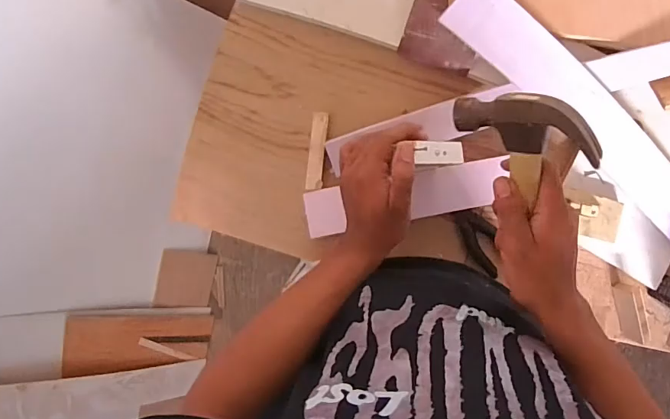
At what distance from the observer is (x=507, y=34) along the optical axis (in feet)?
1.725

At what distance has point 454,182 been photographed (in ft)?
1.984

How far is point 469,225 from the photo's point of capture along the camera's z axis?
64.1 cm

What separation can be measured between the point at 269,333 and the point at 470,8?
0.435 meters

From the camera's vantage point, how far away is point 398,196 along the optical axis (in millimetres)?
461

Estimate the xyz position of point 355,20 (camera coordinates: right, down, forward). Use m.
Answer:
(0.022, -0.258, 0.606)

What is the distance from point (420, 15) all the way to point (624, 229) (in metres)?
0.435

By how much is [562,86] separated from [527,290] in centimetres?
31.5

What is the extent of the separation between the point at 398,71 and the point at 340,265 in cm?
29.7

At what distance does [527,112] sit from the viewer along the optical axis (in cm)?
34.2

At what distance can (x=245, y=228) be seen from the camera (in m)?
0.643

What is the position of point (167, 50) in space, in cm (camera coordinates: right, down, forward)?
(-45.0, -41.0, 112.9)

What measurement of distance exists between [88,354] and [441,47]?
1.105m

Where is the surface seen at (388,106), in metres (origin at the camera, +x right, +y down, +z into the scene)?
(0.073, -0.144, 0.641)

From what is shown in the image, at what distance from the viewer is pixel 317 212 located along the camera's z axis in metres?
0.633

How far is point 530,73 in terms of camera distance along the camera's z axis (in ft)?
1.783

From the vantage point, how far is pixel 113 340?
1166 mm
